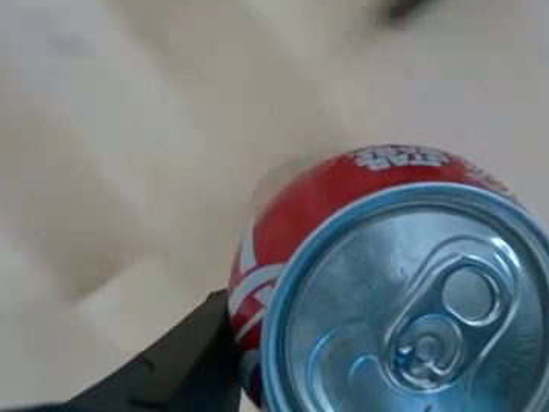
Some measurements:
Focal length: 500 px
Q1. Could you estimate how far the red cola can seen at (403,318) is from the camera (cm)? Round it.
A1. In camera coordinates, the red cola can seen at (403,318) has a depth of 8 centimetres.

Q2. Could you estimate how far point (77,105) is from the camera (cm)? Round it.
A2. In camera coordinates, point (77,105) has a depth of 22 centimetres.

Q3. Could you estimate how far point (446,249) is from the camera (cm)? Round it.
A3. In camera coordinates, point (446,249) has a depth of 8 centimetres.

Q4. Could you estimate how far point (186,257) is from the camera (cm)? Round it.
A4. In camera coordinates, point (186,257) has a depth of 22 centimetres.

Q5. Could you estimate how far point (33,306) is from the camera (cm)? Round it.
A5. In camera coordinates, point (33,306) has a depth of 23 centimetres.

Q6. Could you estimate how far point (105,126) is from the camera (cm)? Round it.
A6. In camera coordinates, point (105,126) has a depth of 22 centimetres.

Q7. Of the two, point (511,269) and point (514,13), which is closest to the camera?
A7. Depth-wise, of point (511,269) and point (514,13), the nearer is point (511,269).

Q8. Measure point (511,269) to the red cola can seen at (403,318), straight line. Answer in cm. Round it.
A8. The distance separating point (511,269) and the red cola can seen at (403,318) is roughly 2 centimetres.

